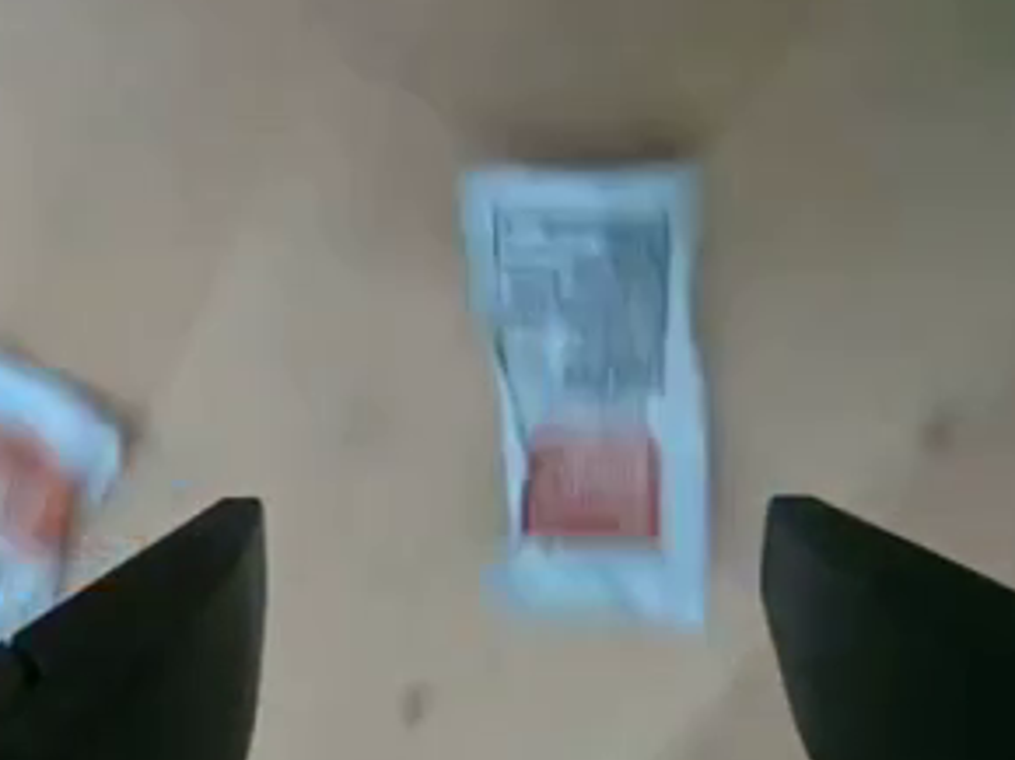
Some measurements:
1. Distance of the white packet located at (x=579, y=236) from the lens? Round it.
Depth: 0.14 m.
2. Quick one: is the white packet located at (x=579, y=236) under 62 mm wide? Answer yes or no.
yes
